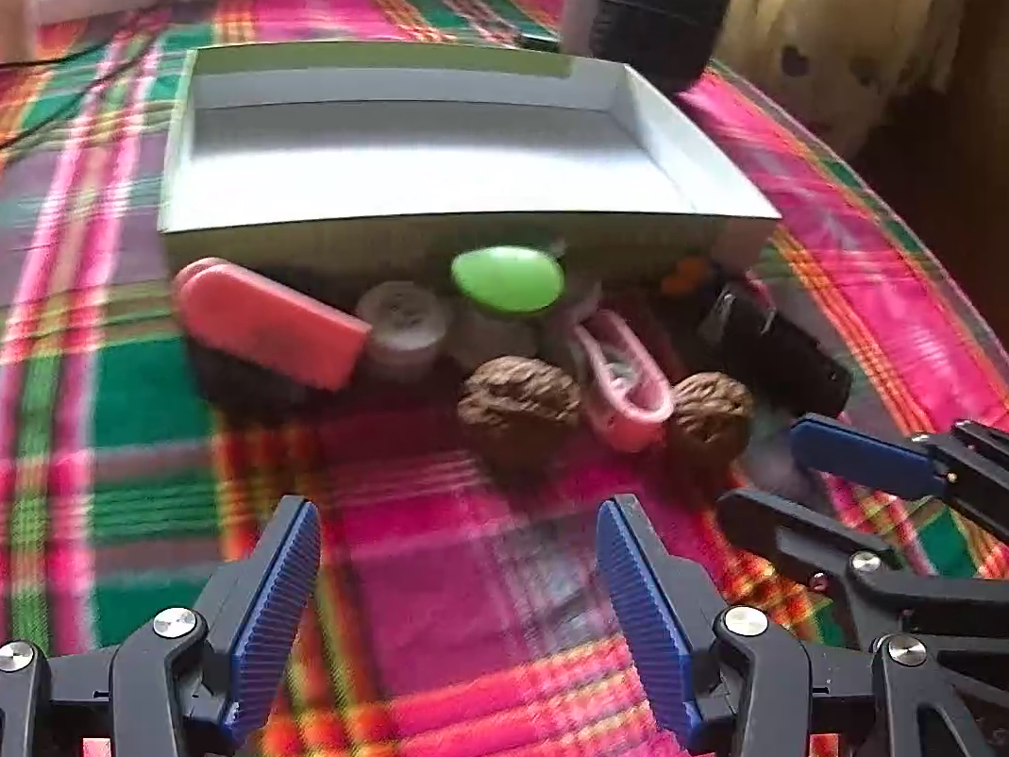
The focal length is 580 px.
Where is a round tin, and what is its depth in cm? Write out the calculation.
Pixel: (403, 322)
Edge pixels: (385, 378), (414, 282)
Size in pixels = sqrt((414 - 385)**2 + (378 - 282)**2) = 100 px
Physical size ~ 3.0 cm
Depth = focal length * physical size / size in pixels = 580 * 3.0 / 100 = 17.4 cm
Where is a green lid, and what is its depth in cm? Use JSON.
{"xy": [507, 279], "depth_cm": 16.6}
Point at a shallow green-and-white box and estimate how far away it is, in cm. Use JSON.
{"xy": [450, 161], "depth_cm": 25.3}
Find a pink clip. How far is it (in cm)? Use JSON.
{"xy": [625, 378], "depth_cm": 17.4}
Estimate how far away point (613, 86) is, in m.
0.310
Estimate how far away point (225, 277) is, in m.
0.122
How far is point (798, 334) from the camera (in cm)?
19.4
